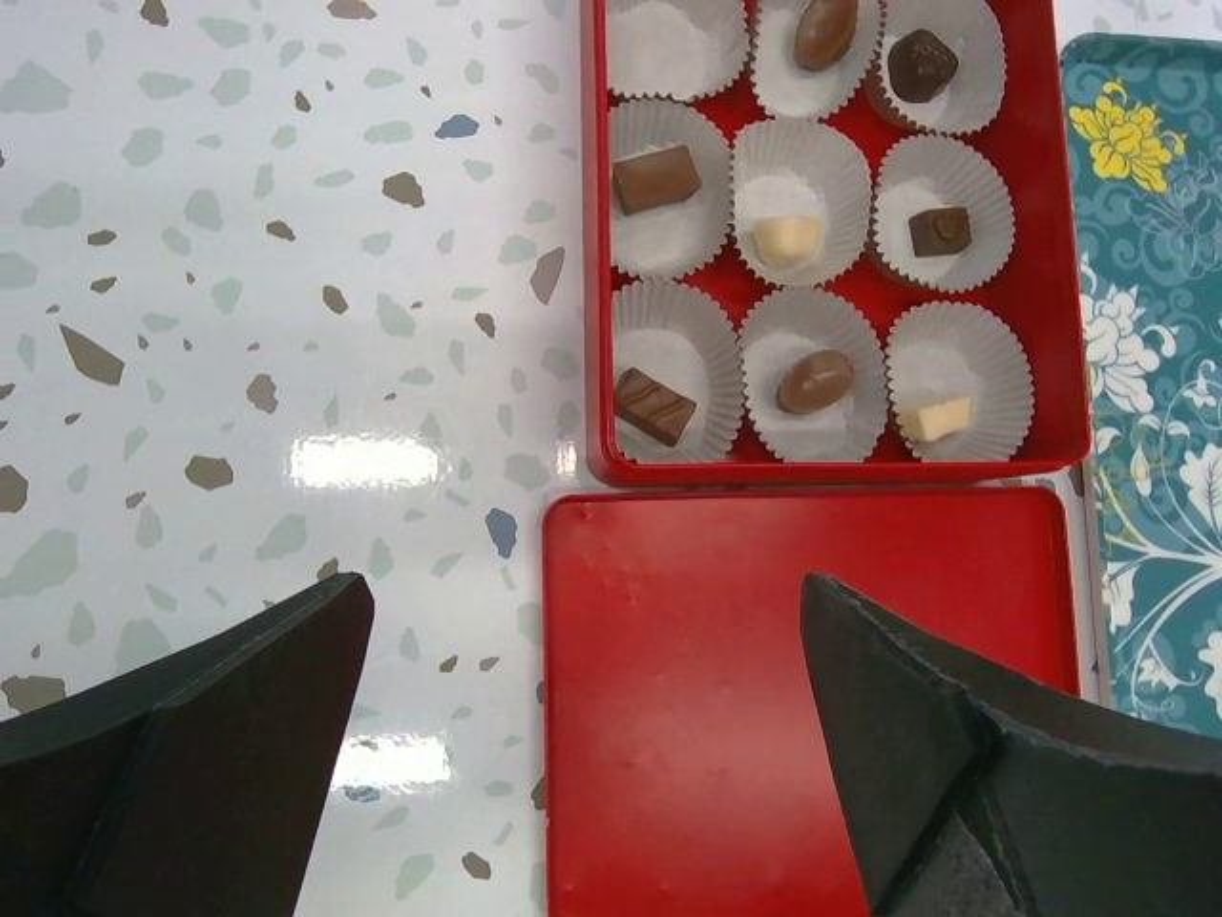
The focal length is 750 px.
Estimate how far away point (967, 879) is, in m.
0.080
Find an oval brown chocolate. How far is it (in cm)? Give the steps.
Location: (816, 381)
Edges: (777, 402), (850, 365)
Span in the image = sqrt((850 - 777)^2 + (402 - 365)^2) = 82 px
Real span ≈ 3.6 cm
Distance = focal length * real span / span in the image = 750 * 3.6 / 82 = 32.9 cm
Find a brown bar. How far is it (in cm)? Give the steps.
Location: (659, 411)
Edges: (637, 429), (662, 386)
Span in the image = sqrt((662 - 637)^2 + (429 - 386)^2) = 50 px
Real span ≈ 2.1 cm
Distance = focal length * real span / span in the image = 750 * 2.1 / 50 = 31.5 cm
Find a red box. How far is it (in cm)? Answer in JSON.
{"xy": [1033, 295], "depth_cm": 32.8}
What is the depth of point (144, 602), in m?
0.298
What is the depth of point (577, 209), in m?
0.341
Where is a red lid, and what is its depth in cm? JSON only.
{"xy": [694, 803], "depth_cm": 32.1}
